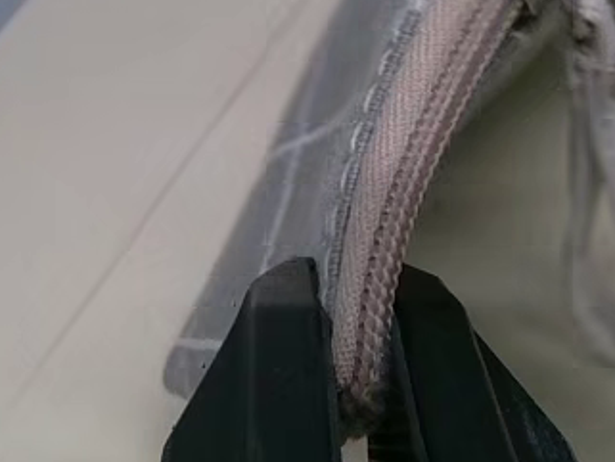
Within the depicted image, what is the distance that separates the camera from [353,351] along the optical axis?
73 millimetres

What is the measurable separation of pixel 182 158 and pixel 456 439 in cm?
26.7

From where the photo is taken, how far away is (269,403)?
6.5 cm

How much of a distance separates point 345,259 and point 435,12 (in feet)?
0.09

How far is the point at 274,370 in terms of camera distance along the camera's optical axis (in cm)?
6.8

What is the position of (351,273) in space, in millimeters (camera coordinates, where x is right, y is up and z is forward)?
(4, -4, 75)

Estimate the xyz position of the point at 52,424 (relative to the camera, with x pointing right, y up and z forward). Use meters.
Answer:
(-0.089, -0.068, 0.259)

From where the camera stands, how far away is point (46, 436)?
0.26 metres

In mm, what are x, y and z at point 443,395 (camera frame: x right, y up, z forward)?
(12, -14, 67)

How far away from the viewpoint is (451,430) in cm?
6.5

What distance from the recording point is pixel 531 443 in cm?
6.6

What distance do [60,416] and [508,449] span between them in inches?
8.88

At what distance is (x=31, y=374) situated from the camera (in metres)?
0.29

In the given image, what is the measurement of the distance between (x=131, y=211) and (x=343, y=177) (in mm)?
249

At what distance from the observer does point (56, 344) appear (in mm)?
288

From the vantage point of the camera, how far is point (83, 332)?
283 millimetres
